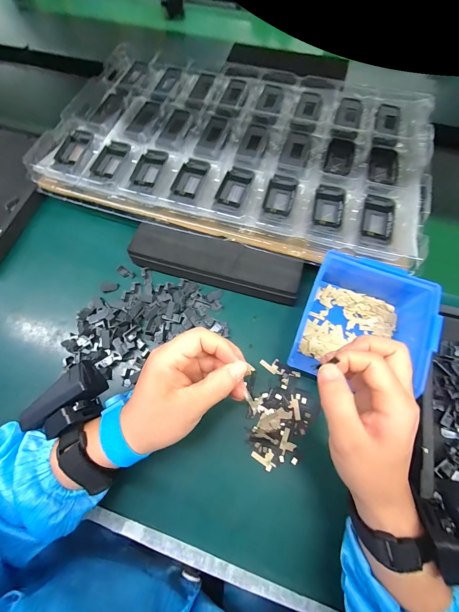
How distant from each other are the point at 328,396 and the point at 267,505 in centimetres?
16.6

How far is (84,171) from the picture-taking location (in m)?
0.36

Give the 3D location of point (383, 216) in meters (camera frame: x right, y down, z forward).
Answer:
(0.188, -0.109, 0.336)

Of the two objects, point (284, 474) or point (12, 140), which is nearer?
point (284, 474)

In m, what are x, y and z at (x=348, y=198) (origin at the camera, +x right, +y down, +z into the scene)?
(0.145, -0.132, 0.337)

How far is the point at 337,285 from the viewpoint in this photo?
35.5 centimetres

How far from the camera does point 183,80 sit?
43.3cm

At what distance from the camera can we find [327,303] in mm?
347

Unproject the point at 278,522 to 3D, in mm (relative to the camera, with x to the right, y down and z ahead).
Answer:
(49, 217, 276)

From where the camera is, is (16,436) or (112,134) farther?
(112,134)

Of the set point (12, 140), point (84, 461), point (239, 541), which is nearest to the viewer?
point (84, 461)

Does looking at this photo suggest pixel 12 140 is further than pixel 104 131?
Yes

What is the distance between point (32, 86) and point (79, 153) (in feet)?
2.44

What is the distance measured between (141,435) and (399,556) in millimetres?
199

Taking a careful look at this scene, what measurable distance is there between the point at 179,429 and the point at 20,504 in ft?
0.43

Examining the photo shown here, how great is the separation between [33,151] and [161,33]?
479 millimetres

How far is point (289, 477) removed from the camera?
28.9cm

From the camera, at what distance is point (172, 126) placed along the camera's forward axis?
394 millimetres

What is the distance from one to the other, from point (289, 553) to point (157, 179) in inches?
17.42

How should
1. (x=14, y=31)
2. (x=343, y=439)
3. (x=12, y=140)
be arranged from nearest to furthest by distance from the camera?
(x=343, y=439) → (x=12, y=140) → (x=14, y=31)

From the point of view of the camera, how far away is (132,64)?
447 millimetres

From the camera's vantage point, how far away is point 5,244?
1.251 feet

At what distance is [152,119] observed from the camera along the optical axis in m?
0.40
